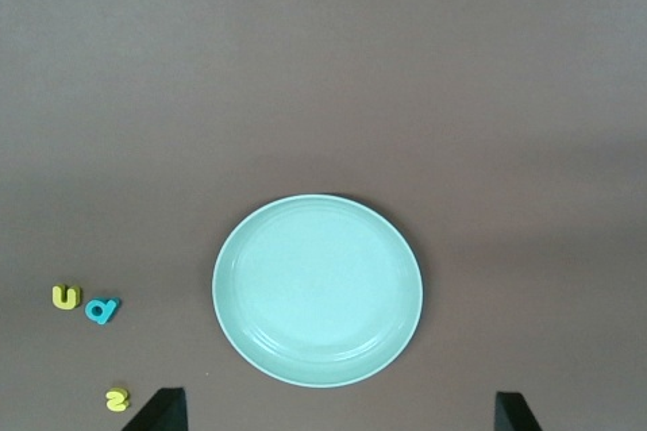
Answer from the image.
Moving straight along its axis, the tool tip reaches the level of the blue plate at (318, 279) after 0.345 metres.
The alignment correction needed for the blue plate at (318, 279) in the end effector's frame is 0.047 metres to the left and 0.045 metres down.
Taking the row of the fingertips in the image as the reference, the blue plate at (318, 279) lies above it.
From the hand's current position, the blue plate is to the left.
